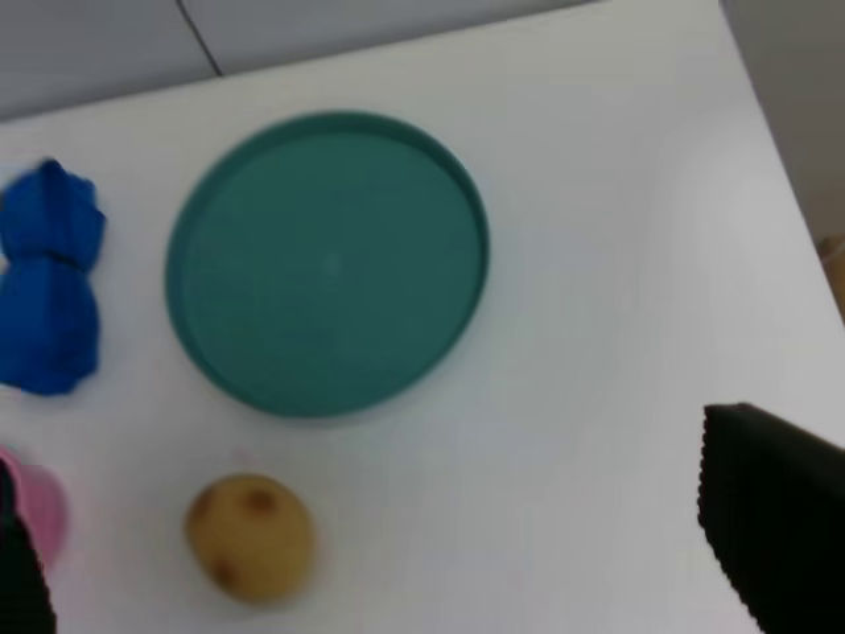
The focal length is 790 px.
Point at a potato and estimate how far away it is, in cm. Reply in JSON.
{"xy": [248, 539], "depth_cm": 42.4}
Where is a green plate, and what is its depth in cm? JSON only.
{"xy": [328, 262], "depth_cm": 53.9}
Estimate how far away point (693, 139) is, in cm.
52.5
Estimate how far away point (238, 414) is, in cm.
50.7
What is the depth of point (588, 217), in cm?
51.6
